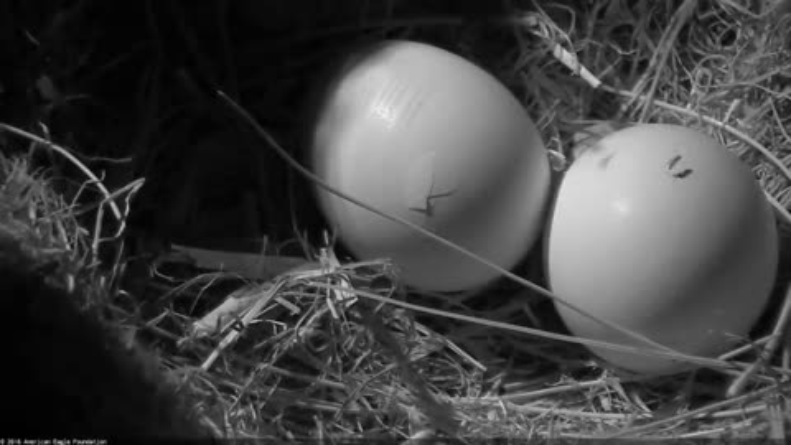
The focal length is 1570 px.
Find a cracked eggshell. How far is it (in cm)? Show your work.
Pixel: (661, 243)
Edges: (612, 134), (714, 355)
Apparent size = √((714 - 612)² + (355 - 134)²) = 243 px
Real size ≈ 5.7 cm
Depth = focal length × real size / apparent size = 1570 × 5.7 / 243 = 36.8 cm
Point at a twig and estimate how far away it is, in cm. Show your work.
Pixel: (417, 226)
Edges: (219, 98), (674, 351)
Apparent size = √((674 - 219)² + (351 - 98)²) = 521 px
Real size ≈ 13.2 cm
Depth = focal length × real size / apparent size = 1570 × 13.2 / 521 = 39.8 cm
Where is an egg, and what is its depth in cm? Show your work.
Pixel: (429, 163)
Edges: (343, 65), (514, 262)
Apparent size = √((514 - 343)² + (262 - 65)²) = 261 px
Real size ≈ 6.3 cm
Depth = focal length × real size / apparent size = 1570 × 6.3 / 261 = 37.9 cm
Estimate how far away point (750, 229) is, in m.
0.37
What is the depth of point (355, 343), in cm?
38.9
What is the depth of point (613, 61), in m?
0.43
